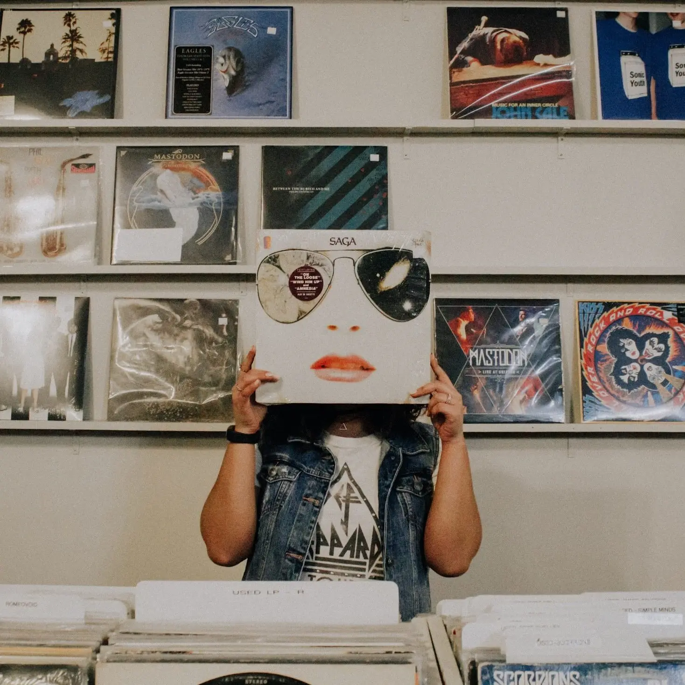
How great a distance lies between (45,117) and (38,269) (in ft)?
1.60

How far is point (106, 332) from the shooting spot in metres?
1.82

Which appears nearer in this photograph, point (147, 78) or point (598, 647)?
point (598, 647)

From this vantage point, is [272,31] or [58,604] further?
[272,31]

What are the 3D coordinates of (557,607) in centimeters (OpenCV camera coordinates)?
(21, 26, 58)

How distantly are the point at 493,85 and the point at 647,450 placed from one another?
1.20 m

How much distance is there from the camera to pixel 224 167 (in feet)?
5.96

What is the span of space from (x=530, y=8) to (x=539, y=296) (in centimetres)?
91

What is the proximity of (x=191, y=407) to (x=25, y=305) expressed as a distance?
0.60 m

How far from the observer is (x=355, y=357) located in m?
1.07

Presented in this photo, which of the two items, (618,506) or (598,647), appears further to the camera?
(618,506)

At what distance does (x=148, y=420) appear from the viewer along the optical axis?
1.73 metres

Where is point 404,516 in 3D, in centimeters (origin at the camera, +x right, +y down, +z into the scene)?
(12, 34, 114)

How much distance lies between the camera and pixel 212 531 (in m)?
1.11

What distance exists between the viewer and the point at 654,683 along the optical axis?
49 cm

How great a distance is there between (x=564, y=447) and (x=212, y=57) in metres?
1.61

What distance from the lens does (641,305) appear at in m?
1.77

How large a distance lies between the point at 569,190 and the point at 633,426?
733 millimetres

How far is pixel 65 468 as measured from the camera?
70.2 inches

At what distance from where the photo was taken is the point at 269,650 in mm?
508

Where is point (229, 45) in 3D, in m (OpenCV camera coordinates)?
(-0.36, -0.93, 1.87)
